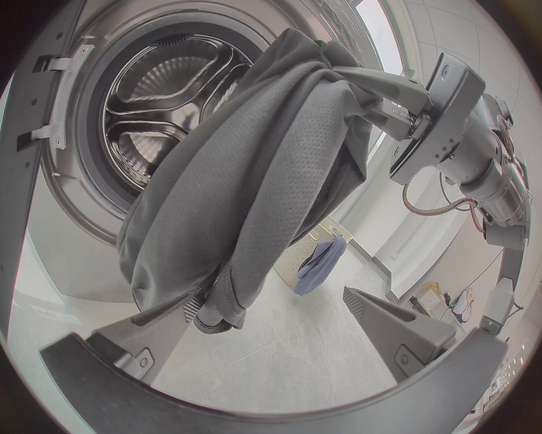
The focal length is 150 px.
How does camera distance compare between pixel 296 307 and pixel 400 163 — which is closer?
pixel 400 163

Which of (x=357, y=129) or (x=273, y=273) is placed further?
(x=273, y=273)

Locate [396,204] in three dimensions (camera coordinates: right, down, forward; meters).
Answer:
(1.807, -0.179, 1.704)

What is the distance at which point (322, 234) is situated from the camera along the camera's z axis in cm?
58.5

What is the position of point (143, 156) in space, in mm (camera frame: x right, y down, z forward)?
(-382, -179, 335)

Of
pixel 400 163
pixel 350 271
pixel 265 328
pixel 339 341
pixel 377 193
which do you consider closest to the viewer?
pixel 400 163

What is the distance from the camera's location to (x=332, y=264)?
1.928ft

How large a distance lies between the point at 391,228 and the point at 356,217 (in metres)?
0.547

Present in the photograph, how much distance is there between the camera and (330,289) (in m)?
0.888

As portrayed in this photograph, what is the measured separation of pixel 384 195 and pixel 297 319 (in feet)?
7.015

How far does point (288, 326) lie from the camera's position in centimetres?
50.3

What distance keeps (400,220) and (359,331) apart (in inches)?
70.42

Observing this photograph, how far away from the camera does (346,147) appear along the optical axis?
109 mm

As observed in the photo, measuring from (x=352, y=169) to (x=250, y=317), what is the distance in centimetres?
55.8

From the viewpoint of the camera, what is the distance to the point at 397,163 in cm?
9.5

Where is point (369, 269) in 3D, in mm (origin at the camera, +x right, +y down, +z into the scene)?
(1353, 727, 1706)

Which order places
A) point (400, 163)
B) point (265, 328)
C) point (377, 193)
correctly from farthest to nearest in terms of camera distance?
1. point (377, 193)
2. point (265, 328)
3. point (400, 163)

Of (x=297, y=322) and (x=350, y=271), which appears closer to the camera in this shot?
(x=297, y=322)

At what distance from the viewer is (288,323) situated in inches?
20.22

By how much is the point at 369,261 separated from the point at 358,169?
249.9 centimetres

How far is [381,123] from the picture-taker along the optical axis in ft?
0.260

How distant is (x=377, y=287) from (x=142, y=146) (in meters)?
2.188

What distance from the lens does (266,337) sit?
42.0cm
